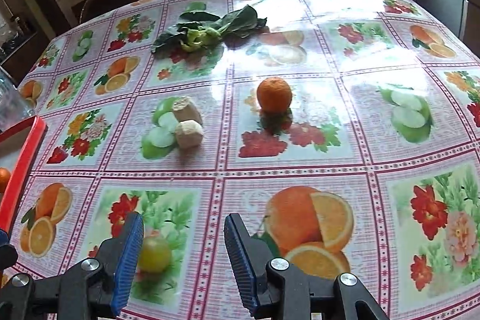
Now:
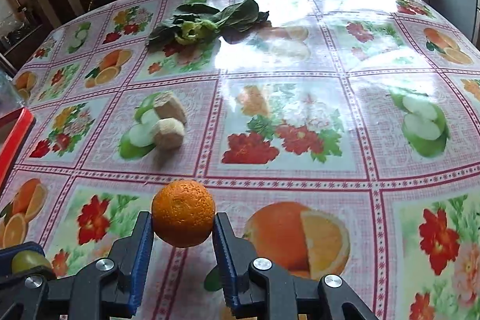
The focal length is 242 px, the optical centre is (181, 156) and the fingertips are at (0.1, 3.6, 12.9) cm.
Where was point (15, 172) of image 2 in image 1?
[32, 178]
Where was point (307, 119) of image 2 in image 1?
[308, 116]
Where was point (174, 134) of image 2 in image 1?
[196, 134]
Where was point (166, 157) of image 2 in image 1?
[188, 155]
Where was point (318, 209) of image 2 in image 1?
[325, 190]
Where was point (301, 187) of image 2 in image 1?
[308, 173]
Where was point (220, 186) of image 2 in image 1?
[240, 176]
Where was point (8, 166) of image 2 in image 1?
[26, 173]
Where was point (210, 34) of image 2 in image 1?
[213, 40]
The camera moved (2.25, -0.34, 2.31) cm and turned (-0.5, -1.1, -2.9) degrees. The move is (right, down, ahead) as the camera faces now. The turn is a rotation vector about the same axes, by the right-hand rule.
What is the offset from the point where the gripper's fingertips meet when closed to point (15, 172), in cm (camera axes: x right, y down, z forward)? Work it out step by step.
Same point in image 1: (32, 178)
Lens distortion: too large to triangulate
Estimated depth ≈ 26.5 cm
Right of the camera ≈ -21.9 cm
Down from the camera ≈ 2.1 cm
From the fingertips = (right, down, depth) − fingertips = (-21.9, 2.1, 26.5) − (0.1, 3.6, 12.9) = (-22.0, -1.5, 13.6) cm
Would the fingertips close on that exact spot? no
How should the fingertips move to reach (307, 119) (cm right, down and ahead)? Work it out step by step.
Same point in image 1: (308, 116)
Lens distortion: too large to triangulate
Estimated depth ≈ 17.1 cm
Right of the camera ≈ 9.9 cm
Down from the camera ≈ -2.9 cm
From the fingertips = (right, down, depth) − fingertips = (9.9, -2.9, 17.1) − (0.1, 3.6, 12.9) = (9.8, -6.5, 4.2) cm
Would the fingertips close on that exact spot? no
